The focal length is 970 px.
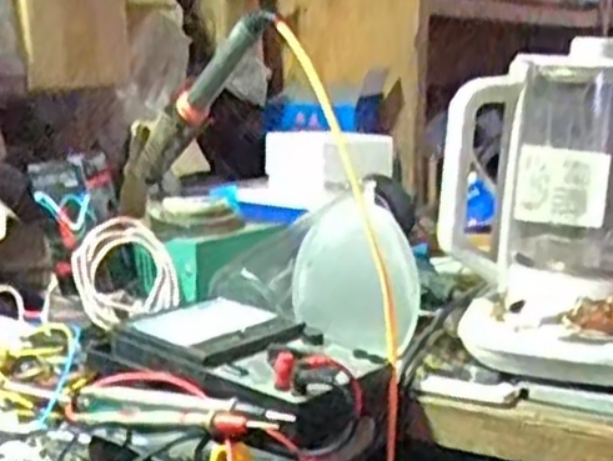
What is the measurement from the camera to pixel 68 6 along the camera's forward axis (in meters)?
0.814

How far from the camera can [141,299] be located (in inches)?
31.83

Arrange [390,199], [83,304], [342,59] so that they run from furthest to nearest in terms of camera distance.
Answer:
[342,59], [390,199], [83,304]

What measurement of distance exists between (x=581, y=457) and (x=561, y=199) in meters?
0.315

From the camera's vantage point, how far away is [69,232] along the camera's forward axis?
786 millimetres

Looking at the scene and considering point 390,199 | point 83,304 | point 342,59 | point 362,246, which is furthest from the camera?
point 342,59

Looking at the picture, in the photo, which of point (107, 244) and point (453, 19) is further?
point (453, 19)

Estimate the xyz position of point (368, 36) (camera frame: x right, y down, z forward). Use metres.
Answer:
(0.077, -0.238, 1.206)

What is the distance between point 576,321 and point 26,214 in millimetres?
463

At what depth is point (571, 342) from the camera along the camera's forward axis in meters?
0.652

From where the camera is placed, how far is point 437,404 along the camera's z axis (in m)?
0.659

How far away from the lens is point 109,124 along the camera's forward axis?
923mm

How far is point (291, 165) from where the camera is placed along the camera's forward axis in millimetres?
990

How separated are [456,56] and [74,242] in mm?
766

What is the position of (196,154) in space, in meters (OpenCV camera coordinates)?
(-0.110, -0.076, 0.974)

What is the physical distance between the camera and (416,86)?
1205mm

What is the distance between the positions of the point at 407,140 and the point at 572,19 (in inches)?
21.83

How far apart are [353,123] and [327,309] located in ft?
1.595

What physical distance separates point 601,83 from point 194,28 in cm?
58.5

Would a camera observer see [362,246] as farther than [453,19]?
No

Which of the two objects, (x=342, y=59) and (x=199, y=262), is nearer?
(x=199, y=262)

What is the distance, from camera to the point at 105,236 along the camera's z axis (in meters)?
0.781

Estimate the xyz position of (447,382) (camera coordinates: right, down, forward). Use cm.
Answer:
(9.7, 10.5, 66.5)
